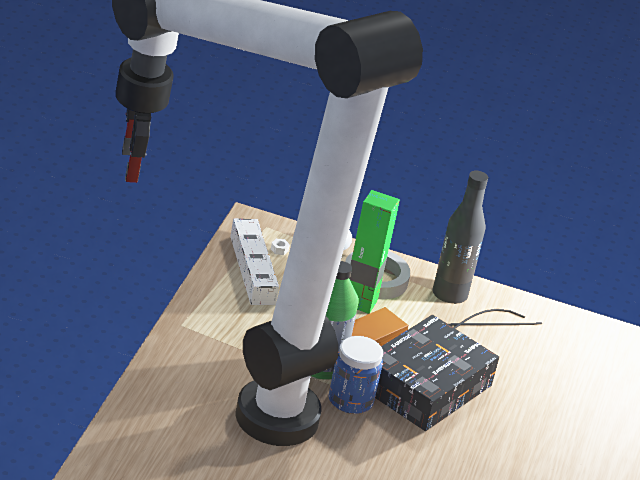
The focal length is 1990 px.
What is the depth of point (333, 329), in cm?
283.8
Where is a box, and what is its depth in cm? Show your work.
Pixel: (433, 372)
Opposite edges: (386, 343), (471, 399)
Size in the image = √((471 - 386)² + (399 - 343)²) = 102 px
Real size ≈ 15.5 cm
Depth = focal length · real size / size in the image = 1990 · 15.5 / 102 = 302.4 cm
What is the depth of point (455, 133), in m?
5.231
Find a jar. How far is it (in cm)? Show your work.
Pixel: (356, 375)
Opposite edges: (347, 412), (364, 337)
Size in the image = √((364 - 347)² + (412 - 337)²) = 77 px
Real size ≈ 11.5 cm
Depth = focal length · real size / size in the image = 1990 · 11.5 / 77 = 297.2 cm
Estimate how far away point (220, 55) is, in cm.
536.9
